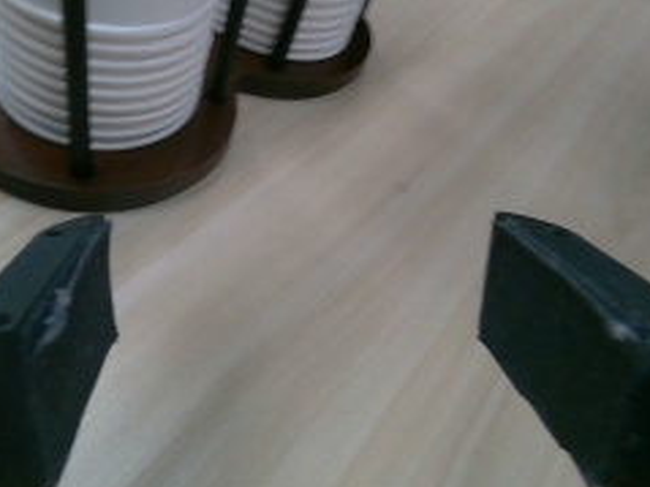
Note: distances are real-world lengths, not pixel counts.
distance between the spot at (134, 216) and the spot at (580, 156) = 218 mm.
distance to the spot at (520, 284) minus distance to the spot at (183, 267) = -88 mm.
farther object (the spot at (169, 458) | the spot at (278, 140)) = The spot at (278, 140).
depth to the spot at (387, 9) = 335 mm.
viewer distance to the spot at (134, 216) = 189 mm.
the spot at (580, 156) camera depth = 301 mm.
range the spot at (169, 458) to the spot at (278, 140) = 132 mm.
